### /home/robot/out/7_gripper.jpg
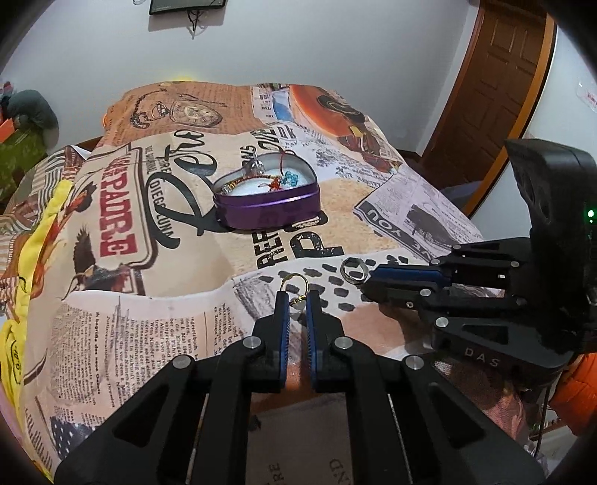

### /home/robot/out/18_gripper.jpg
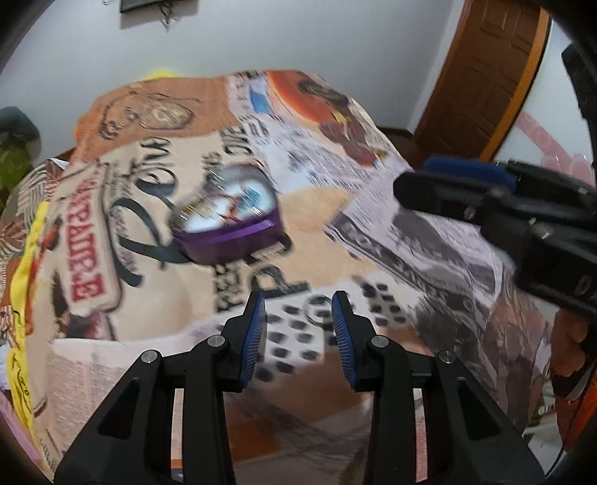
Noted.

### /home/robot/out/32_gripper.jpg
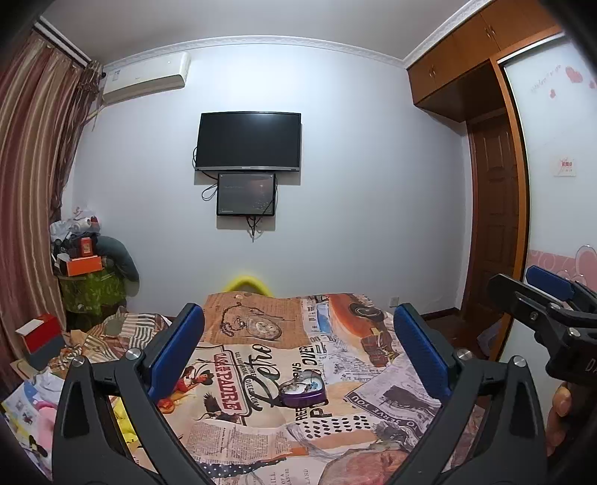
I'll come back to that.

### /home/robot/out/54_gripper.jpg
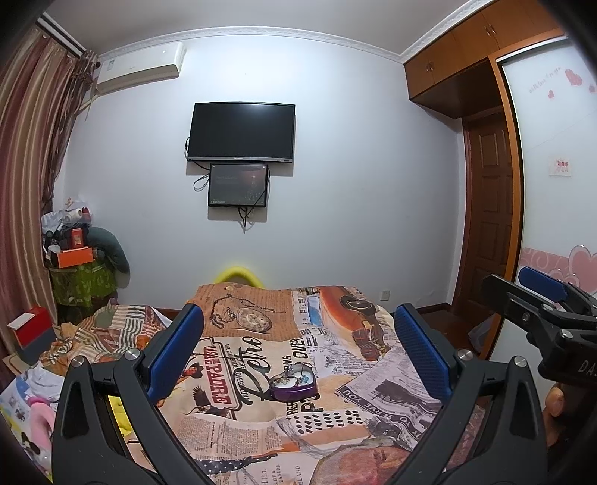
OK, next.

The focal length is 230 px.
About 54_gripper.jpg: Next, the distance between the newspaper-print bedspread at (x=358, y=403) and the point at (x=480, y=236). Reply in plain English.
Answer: roughly 204.2 cm
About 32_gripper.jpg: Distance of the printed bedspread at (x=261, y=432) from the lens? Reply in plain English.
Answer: Roughly 30.8 cm from the viewpoint.
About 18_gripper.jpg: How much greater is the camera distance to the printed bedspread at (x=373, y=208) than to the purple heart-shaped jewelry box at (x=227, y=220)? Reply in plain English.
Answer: Roughly 8.5 cm.
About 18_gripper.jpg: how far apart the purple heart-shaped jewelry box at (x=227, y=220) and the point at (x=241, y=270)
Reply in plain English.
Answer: The distance is about 4.1 cm.
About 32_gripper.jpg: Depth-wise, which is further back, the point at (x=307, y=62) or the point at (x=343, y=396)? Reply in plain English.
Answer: It would be the point at (x=307, y=62).
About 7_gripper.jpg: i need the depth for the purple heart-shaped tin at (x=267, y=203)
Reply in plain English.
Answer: Estimated at 18.7 cm.
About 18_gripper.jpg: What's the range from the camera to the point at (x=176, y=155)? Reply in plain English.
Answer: Depth: 27.6 cm.
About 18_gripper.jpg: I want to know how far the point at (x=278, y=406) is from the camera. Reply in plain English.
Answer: Looks like 10.6 cm.
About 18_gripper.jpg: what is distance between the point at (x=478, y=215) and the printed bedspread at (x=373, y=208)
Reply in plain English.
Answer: My estimate is 19.7 cm.
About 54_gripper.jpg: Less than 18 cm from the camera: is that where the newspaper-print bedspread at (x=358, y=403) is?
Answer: no
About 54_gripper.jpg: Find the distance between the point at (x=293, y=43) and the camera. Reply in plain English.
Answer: It's about 140.7 cm away.
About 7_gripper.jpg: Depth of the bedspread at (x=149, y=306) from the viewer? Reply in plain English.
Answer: Around 14.1 cm.
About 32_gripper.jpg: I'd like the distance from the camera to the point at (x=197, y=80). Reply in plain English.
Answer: It's 138.5 cm away.
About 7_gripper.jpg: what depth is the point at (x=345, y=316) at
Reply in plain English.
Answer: Looks like 14.4 cm.
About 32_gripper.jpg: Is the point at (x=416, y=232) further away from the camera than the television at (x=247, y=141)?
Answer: yes
